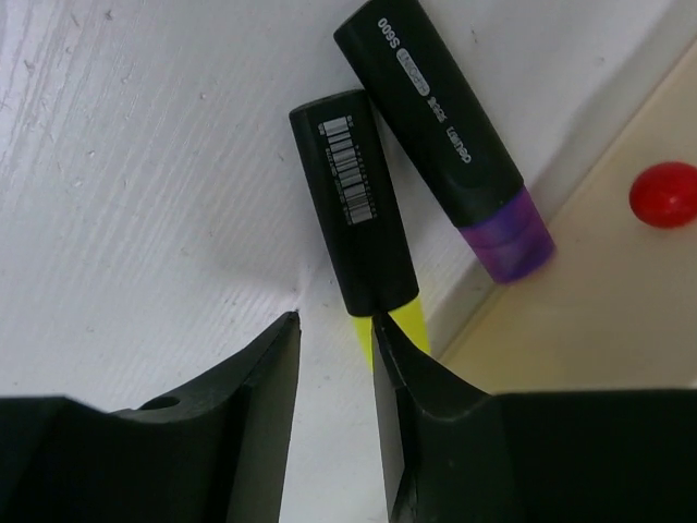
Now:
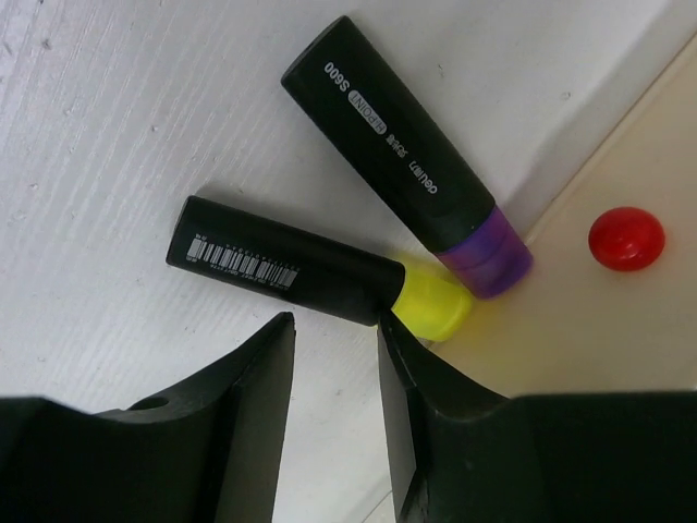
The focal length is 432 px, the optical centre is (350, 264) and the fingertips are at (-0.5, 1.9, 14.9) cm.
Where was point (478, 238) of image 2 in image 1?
[504, 216]
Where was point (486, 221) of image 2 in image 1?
[513, 199]
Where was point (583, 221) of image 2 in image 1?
[623, 181]
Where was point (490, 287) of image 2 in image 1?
[512, 269]
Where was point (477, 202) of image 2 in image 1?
[507, 177]
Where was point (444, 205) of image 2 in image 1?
[475, 176]
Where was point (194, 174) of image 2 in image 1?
[238, 141]
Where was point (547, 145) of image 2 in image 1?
[581, 113]
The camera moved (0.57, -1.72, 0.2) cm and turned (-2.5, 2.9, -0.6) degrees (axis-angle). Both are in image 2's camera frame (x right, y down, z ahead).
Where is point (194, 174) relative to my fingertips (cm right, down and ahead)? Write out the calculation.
Match in image 1: (238, 141)
Lens distortion: small
Without the rotation = (238, 141) rotated by (2.5, -2.9, 0.6) degrees = (214, 117)
Parallax in y = 117 - 174 = -57 px
Pixels from centre = 117 - 264 = -147 px
Depth = (focal length * move down - pixels from centre * move ahead) / parallax = (432 * (-1.72) - (-147) * 0.2) / (-57) = (-743.04 - (-29.4)) / (-57) = -713.64 / (-57) = 12.5 cm
Right of the camera = (x - centre x) * depth / focal length = (194 - 350) * 12.5 / 432 = -4.5 cm
Down from the camera = (y - centre y) * depth / focal length = (174 - 264) * 12.5 / 432 = -2.6 cm
Offset = (right, down, depth) - fingertips = (-4.5, -2.6, 12.5) - (-0.5, 1.9, 14.9) = (-4.0, -4.5, -2.4) cm
Between the fingers? no
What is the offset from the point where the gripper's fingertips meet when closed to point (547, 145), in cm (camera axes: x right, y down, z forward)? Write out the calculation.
Match in image 1: (581, 113)
Lens distortion: small
Without the rotation = (581, 113) rotated by (2.5, -2.9, 0.6) degrees = (559, 98)
Parallax in y = 98 - 145 = -47 px
Pixels from centre = 98 - 264 = -166 px
Depth = (focal length * move down - pixels from centre * move ahead) / parallax = (432 * (-1.72) - (-166) * 0.2) / (-47) = (-743.04 - (-33.2)) / (-47) = -709.84 / (-47) = 15.1 cm
Right of the camera = (x - centre x) * depth / focal length = (547 - 350) * 15.1 / 432 = 6.9 cm
Down from the camera = (y - centre y) * depth / focal length = (145 - 264) * 15.1 / 432 = -4.2 cm
Offset = (right, down, depth) - fingertips = (6.9, -4.2, 15.1) - (-0.5, 1.9, 14.9) = (7.4, -6.1, 0.2) cm
Between the fingers? no
